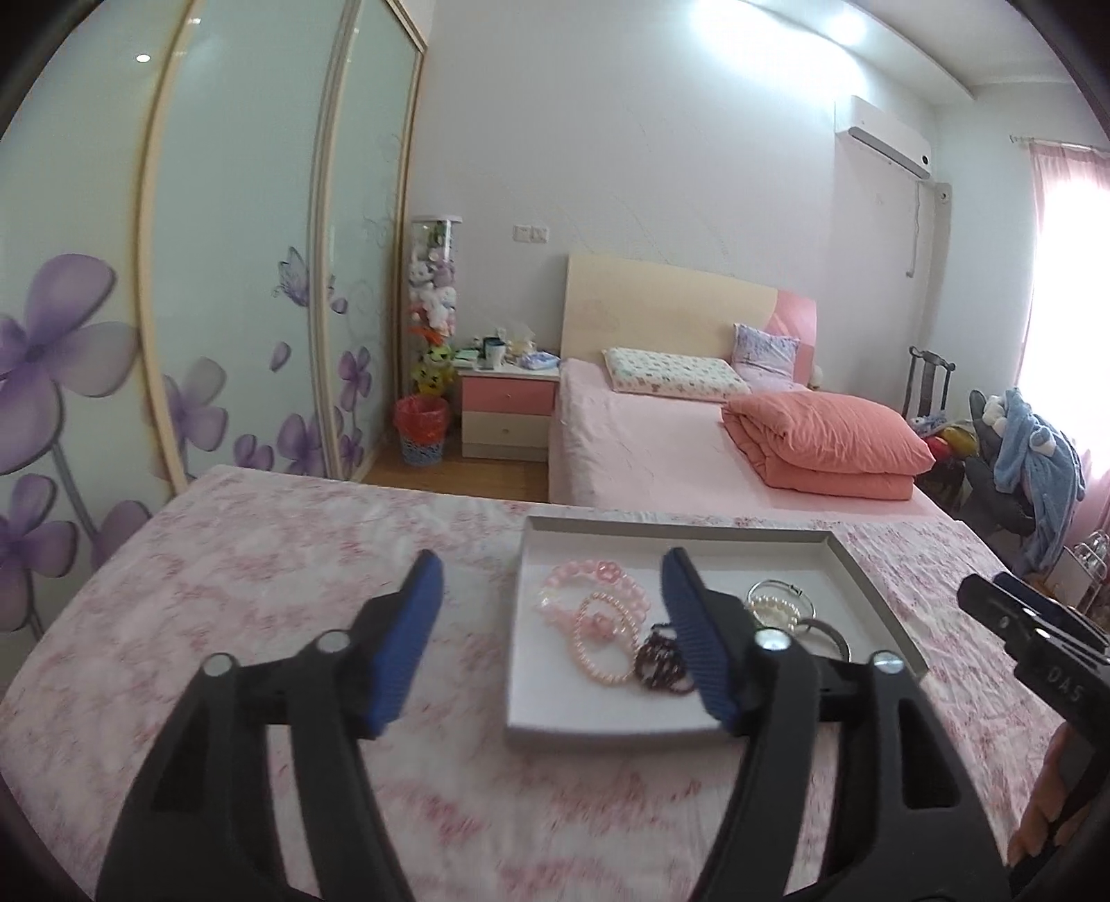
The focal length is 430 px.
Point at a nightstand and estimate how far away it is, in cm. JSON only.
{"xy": [510, 402], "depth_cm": 194.4}
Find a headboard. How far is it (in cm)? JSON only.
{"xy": [618, 302], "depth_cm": 203.4}
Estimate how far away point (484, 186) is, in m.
1.83
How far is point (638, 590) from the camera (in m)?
0.32
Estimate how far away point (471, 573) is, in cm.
34.2
